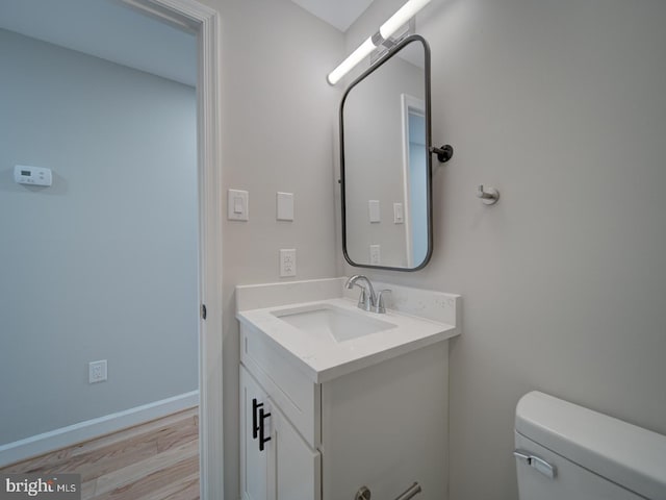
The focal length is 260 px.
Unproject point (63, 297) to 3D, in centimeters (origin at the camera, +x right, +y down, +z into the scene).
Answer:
(-154, 27, 149)

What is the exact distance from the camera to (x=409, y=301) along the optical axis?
3.23 feet

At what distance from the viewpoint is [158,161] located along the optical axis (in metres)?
1.76

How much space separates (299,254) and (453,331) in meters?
0.71

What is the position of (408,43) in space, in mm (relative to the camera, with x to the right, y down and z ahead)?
(270, -738, 929)

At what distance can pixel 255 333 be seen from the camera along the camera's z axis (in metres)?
0.89

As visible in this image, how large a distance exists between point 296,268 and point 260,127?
63cm

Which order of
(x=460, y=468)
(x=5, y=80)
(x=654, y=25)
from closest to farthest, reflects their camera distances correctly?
(x=654, y=25), (x=460, y=468), (x=5, y=80)

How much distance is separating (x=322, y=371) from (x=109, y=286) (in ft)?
5.69

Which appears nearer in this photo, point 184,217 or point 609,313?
point 609,313

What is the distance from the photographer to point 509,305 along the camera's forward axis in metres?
0.73

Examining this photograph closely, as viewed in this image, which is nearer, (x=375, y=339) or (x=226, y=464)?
(x=375, y=339)

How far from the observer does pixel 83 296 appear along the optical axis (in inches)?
60.7

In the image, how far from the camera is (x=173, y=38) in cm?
143

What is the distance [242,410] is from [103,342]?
1211 mm

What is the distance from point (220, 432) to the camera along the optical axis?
3.31 feet

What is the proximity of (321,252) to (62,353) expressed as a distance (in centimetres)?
161

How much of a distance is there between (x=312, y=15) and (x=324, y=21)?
65 millimetres

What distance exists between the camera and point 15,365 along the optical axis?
1380 millimetres

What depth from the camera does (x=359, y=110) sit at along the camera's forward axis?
1190 millimetres

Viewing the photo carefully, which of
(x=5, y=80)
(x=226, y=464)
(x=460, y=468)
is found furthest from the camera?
(x=5, y=80)

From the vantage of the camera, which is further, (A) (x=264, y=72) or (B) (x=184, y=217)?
(B) (x=184, y=217)

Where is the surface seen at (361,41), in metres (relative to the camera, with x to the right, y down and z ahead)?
(0.14, -1.00, 1.24)
